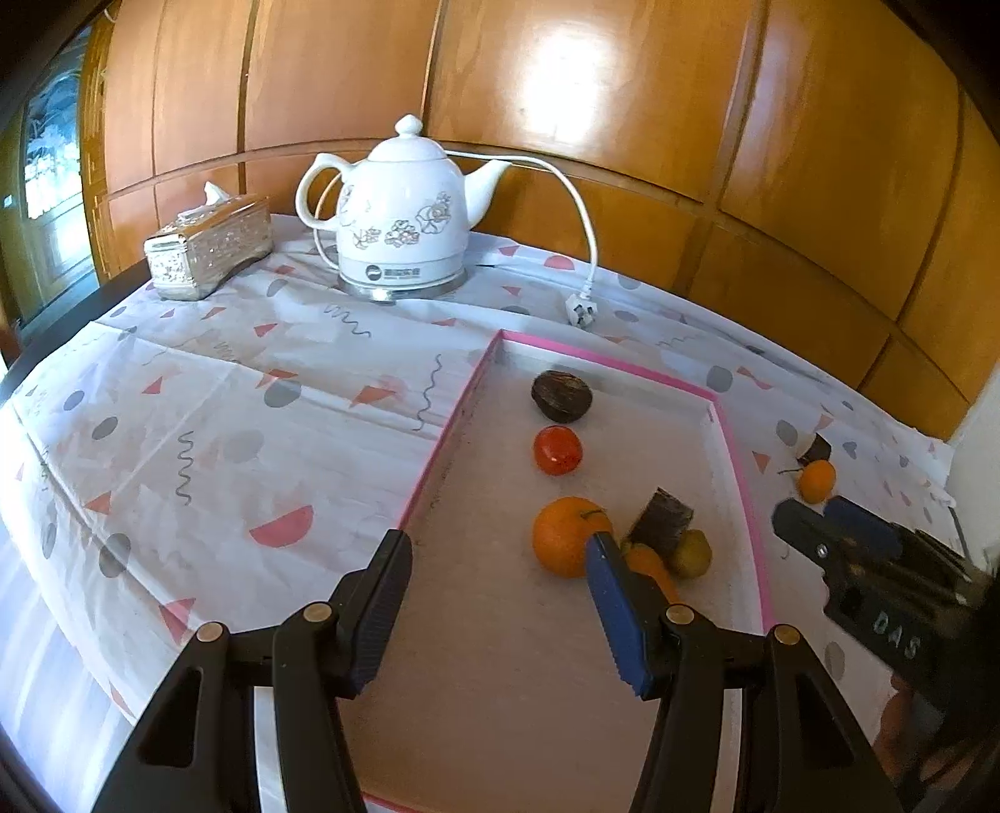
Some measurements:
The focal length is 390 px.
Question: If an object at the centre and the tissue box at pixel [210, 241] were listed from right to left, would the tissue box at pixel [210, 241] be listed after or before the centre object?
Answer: after

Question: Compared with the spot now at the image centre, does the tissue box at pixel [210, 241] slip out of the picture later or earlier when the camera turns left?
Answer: later

